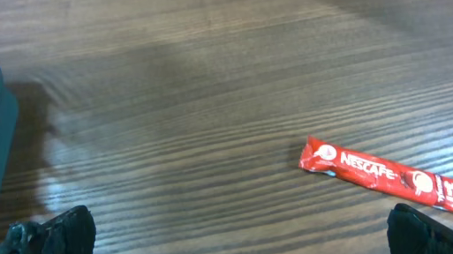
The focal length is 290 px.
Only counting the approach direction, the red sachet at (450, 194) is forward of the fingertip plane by 11.7cm.
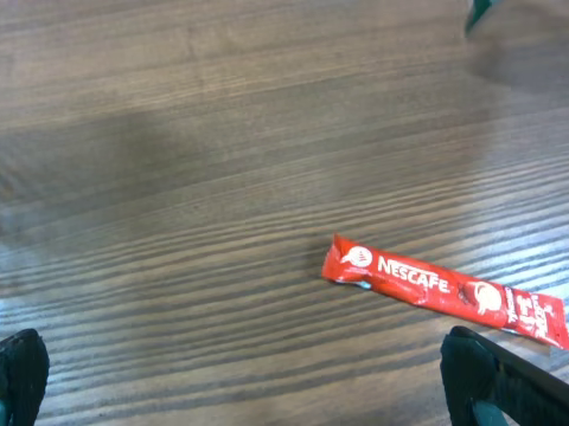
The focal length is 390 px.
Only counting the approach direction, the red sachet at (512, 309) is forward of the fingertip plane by 11.8cm.
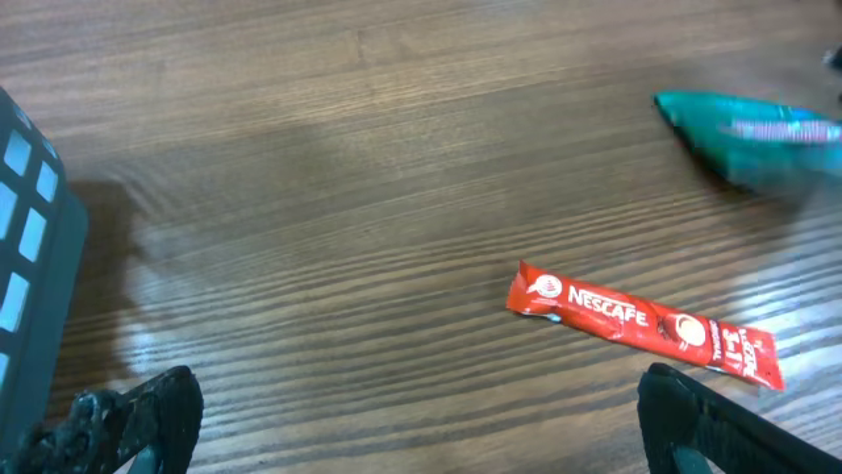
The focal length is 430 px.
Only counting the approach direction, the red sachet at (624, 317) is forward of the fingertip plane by 12.9cm.
